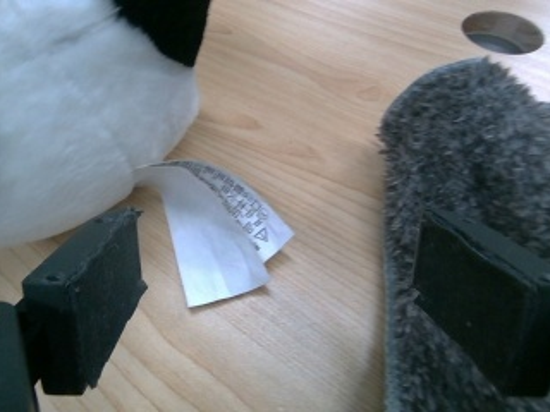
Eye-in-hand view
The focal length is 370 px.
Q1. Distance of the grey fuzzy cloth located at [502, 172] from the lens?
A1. 13.1 centimeters.

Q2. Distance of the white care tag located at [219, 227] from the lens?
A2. 16.7 centimeters.

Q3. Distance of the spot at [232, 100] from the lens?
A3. 21.5 centimeters.

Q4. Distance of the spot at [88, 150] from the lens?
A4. 12.5 centimeters.

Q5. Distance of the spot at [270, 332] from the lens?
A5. 14.4 centimeters.

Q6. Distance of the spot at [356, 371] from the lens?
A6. 13.7 centimeters.

